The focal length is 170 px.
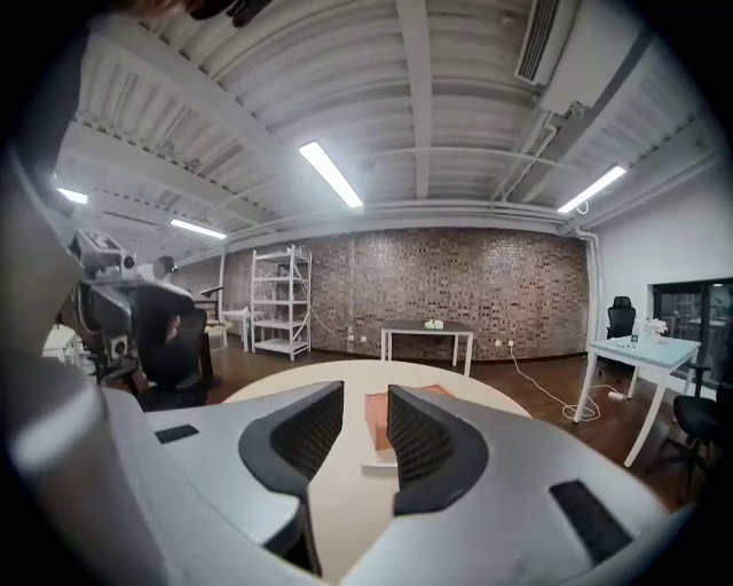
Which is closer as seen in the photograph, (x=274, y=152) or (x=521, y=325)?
(x=274, y=152)

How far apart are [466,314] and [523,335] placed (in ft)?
4.026

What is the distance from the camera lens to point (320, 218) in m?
3.079

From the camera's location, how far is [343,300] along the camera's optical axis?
3229mm

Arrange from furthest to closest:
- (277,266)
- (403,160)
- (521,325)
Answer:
(277,266)
(521,325)
(403,160)

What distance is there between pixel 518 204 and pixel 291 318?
417.8 cm

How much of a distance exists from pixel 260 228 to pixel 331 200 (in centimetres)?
173.8

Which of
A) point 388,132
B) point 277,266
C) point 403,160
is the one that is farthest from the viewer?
point 277,266

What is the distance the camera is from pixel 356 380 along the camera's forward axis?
67.5 cm

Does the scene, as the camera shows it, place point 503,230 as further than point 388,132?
Yes

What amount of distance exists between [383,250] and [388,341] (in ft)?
5.301

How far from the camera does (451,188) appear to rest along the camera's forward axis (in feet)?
8.180

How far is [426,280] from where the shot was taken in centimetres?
290.9

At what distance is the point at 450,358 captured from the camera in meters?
2.797

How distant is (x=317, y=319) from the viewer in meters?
3.325

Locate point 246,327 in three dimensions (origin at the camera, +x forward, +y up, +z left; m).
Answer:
(2.995, -0.724, 2.434)

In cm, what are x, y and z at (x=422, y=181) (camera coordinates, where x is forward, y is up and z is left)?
(207.1, 150.6, -72.3)

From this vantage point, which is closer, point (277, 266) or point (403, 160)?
point (403, 160)

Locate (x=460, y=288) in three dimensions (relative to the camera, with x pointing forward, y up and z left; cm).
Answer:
(277.4, 4.6, -158.4)

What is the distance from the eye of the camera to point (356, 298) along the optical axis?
10.415 feet

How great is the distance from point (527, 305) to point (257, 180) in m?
5.114

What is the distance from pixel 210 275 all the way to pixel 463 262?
654.9cm

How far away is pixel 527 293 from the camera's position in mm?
2475
